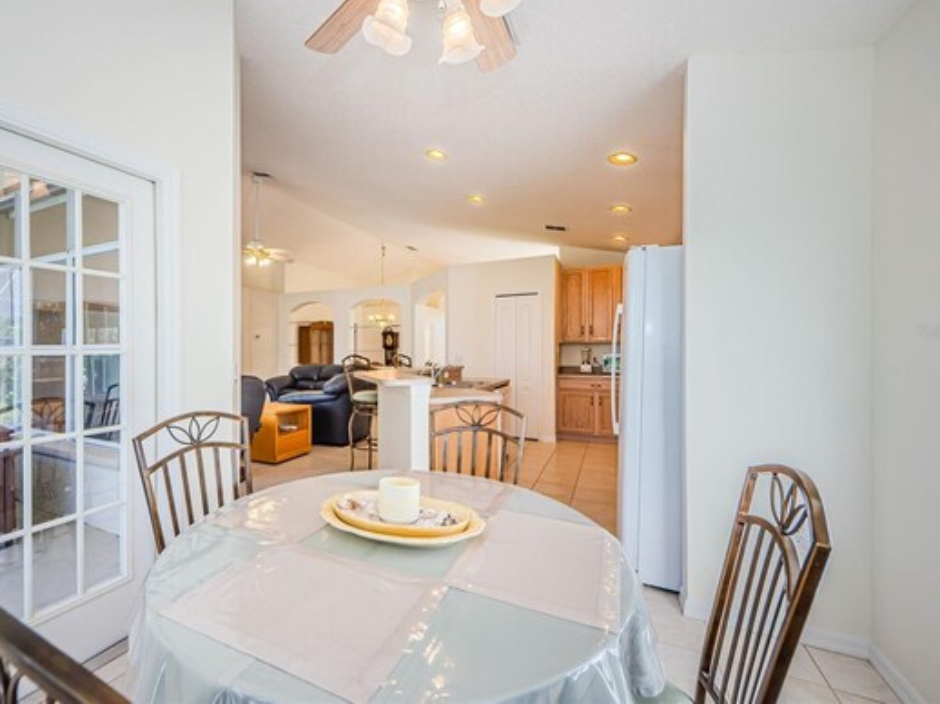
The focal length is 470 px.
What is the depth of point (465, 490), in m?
1.529
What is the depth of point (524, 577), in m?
1.019
